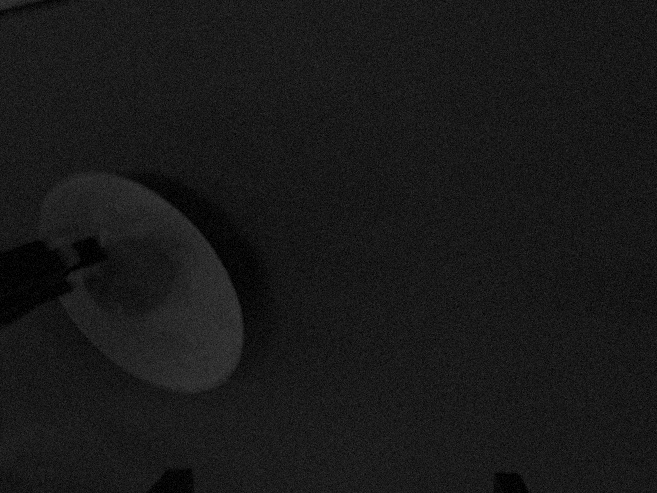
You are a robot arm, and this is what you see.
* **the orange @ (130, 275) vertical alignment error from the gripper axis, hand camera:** Up by 2 inches
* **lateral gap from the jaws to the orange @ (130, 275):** Left by 8 inches
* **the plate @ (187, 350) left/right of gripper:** Left
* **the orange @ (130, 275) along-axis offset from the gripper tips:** 11 inches
